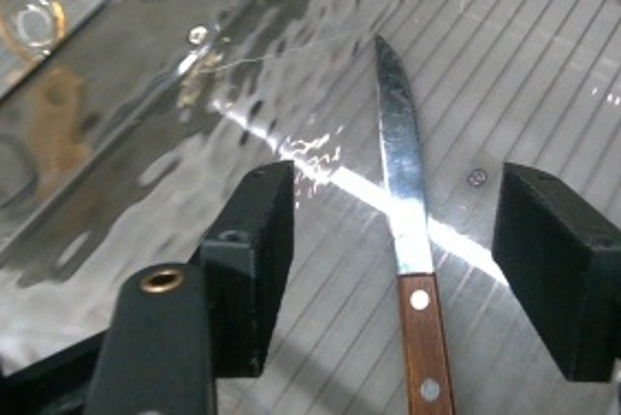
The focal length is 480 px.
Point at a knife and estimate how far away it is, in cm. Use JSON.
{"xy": [431, 345], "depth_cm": 15.5}
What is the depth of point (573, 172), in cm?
18.6
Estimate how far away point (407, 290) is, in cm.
16.4
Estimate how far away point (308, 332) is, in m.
0.17
